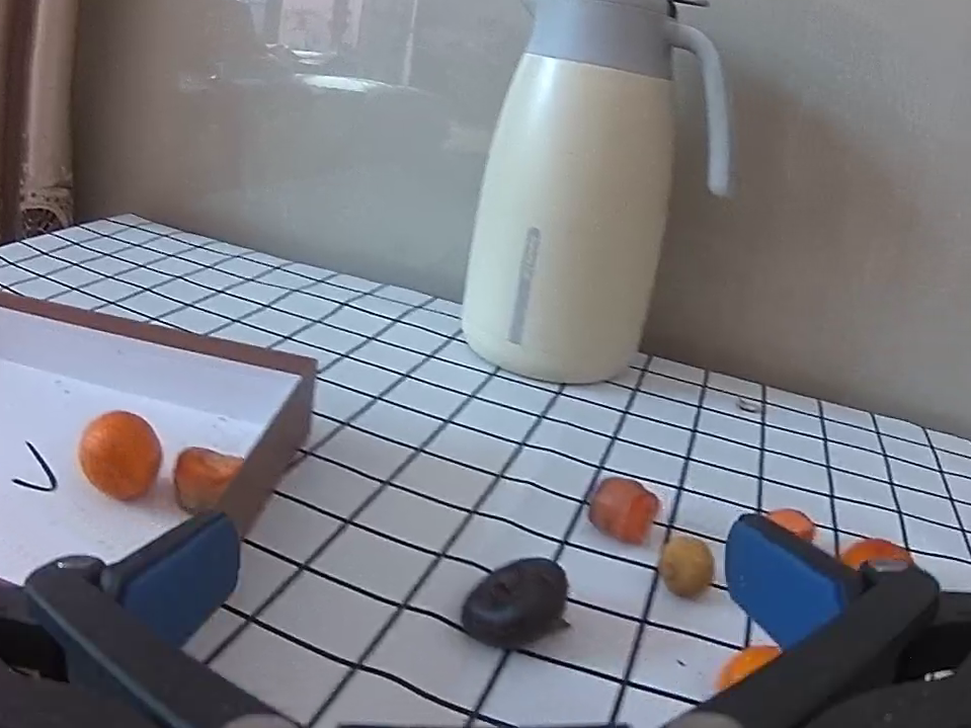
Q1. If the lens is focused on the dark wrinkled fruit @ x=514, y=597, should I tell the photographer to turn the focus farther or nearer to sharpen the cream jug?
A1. farther

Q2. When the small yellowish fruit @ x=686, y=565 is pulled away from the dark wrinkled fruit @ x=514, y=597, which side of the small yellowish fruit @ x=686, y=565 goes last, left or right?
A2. left

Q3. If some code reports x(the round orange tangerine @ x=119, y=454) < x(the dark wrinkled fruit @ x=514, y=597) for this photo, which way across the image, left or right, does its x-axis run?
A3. right

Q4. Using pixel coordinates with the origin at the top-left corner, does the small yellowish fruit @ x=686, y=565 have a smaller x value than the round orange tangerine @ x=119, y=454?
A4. no

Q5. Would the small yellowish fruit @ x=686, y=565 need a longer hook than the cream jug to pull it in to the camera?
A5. no

